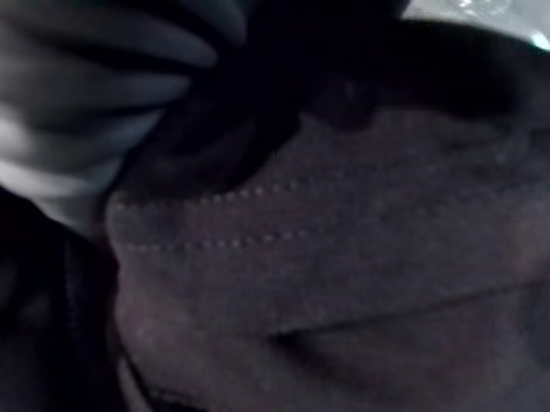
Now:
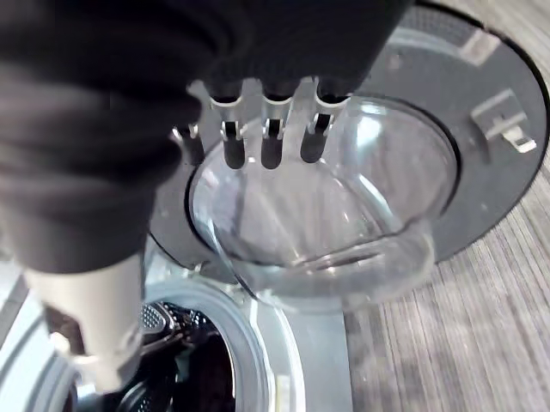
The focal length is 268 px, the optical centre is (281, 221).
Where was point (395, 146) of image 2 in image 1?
moved
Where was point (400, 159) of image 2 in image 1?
moved
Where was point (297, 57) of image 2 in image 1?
moved
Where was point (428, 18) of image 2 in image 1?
moved
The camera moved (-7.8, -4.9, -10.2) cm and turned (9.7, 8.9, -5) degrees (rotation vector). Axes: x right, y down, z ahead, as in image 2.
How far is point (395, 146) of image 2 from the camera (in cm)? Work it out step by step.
Match in image 1: it moved, so can't triangulate
Depth: about 5.8 cm
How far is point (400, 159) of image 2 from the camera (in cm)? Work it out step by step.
Match in image 1: it moved, so can't triangulate
Depth: about 5.9 cm
